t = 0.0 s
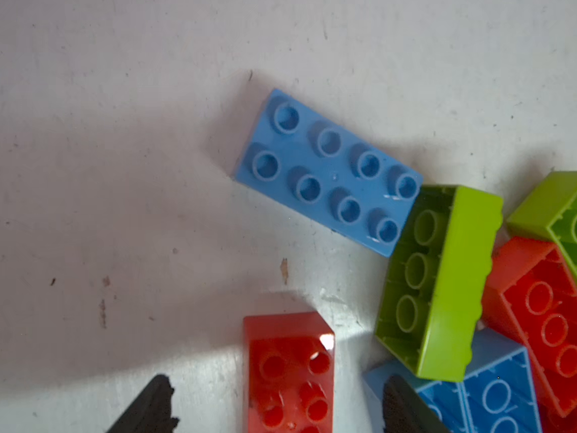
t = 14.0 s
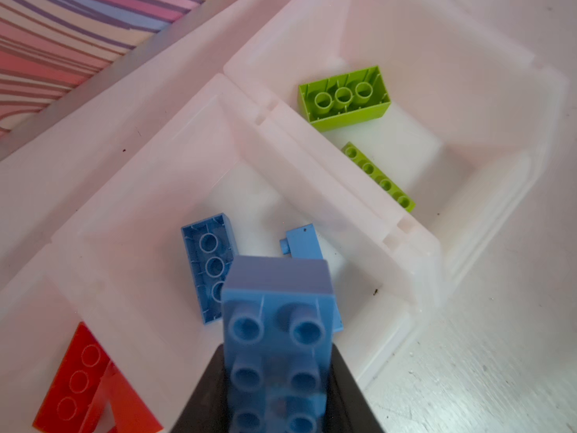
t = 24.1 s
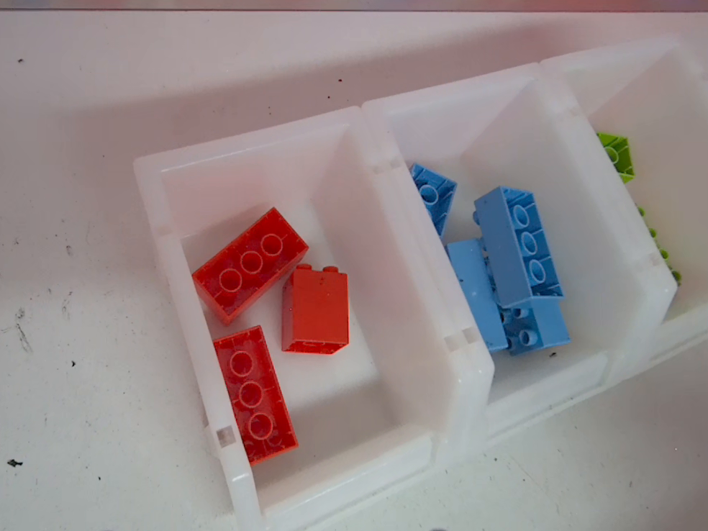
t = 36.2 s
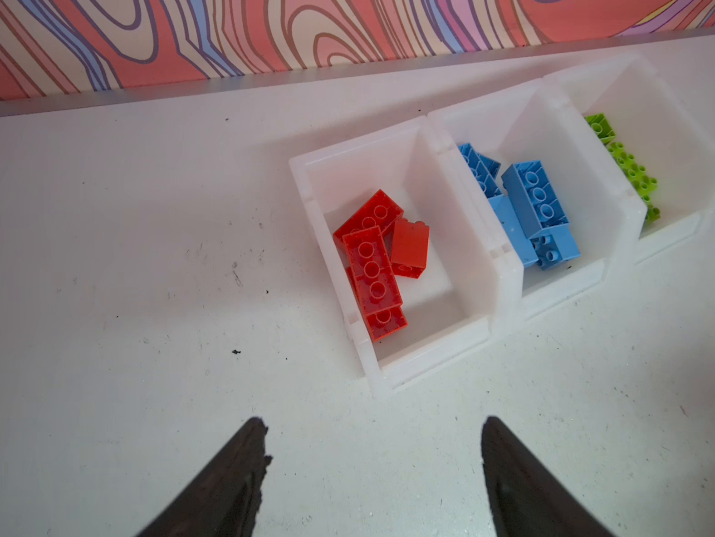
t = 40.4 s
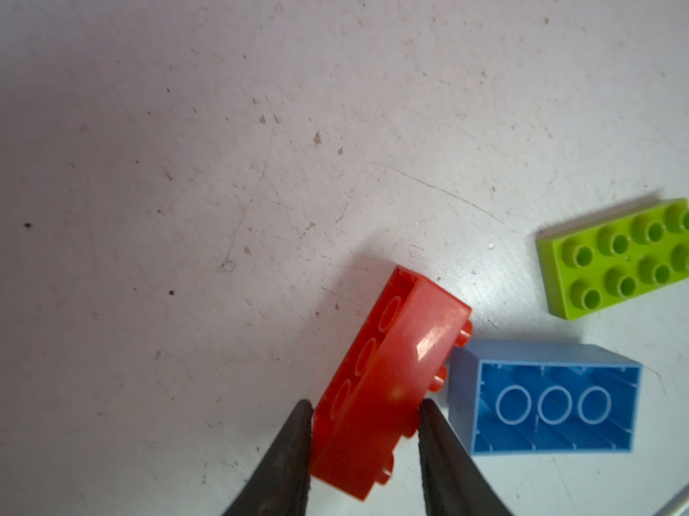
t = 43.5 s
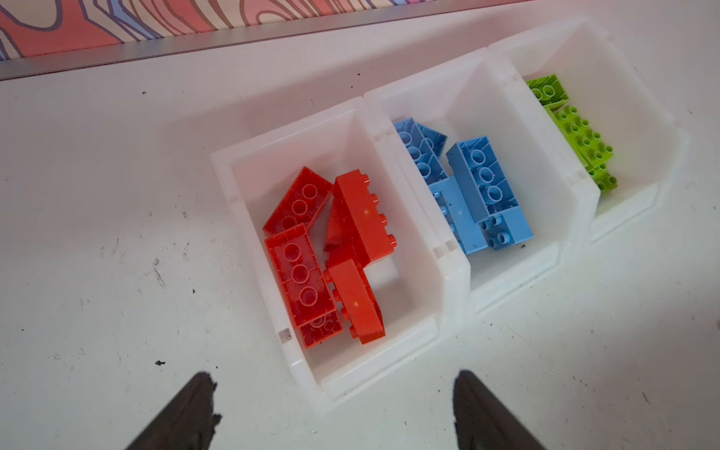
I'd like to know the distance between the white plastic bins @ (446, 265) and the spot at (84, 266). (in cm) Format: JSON {"result_cm": 29}
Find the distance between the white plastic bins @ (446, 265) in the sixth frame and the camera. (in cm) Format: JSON {"result_cm": 23}
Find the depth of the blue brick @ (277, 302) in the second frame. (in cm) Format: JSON {"result_cm": 7}
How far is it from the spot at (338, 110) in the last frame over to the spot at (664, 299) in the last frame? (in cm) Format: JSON {"result_cm": 35}
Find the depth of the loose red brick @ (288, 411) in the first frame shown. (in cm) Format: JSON {"result_cm": 12}
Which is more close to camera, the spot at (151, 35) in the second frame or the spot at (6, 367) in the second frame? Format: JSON {"result": "spot at (6, 367) in the second frame"}
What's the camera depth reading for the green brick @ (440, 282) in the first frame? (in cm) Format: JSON {"result_cm": 12}
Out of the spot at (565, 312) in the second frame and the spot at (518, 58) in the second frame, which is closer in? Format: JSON {"result": "spot at (518, 58) in the second frame"}
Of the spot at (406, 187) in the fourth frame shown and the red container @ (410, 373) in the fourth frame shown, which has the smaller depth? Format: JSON {"result": "red container @ (410, 373) in the fourth frame shown"}
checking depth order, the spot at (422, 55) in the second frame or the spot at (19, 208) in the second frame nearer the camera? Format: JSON {"result": "spot at (422, 55) in the second frame"}
